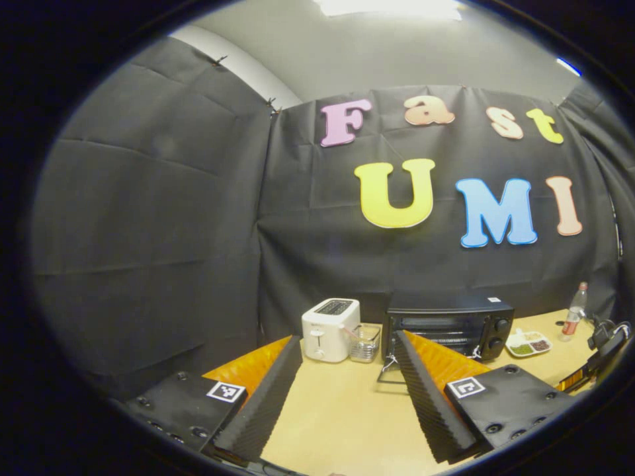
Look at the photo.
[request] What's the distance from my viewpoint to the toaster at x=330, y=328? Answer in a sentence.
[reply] Along the camera's viewing axis, the toaster at x=330, y=328 is 53.6 centimetres out.
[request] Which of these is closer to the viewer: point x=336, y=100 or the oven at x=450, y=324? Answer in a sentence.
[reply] Of the oven at x=450, y=324 and point x=336, y=100, the one nearer the lens is the oven at x=450, y=324.
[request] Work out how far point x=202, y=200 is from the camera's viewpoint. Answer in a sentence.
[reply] The distance from the camera to point x=202, y=200 is 77.6 centimetres.
